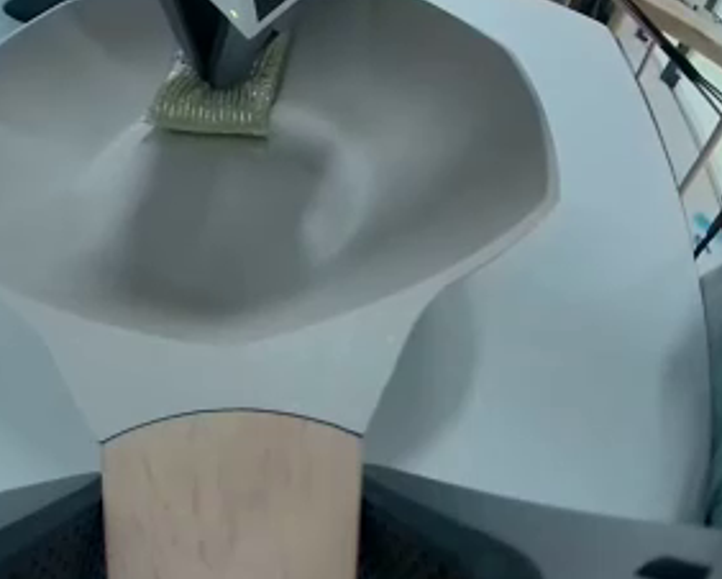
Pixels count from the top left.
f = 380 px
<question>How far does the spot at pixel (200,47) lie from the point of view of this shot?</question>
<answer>23.0cm</answer>
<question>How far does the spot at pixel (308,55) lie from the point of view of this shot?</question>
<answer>26.2cm</answer>
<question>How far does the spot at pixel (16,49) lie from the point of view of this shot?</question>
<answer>15.7cm</answer>
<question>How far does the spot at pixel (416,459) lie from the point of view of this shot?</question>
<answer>18.0cm</answer>
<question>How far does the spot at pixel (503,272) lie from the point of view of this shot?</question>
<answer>24.8cm</answer>
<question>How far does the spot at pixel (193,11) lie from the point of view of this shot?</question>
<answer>20.5cm</answer>
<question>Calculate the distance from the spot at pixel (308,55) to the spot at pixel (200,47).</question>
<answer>8.0cm</answer>
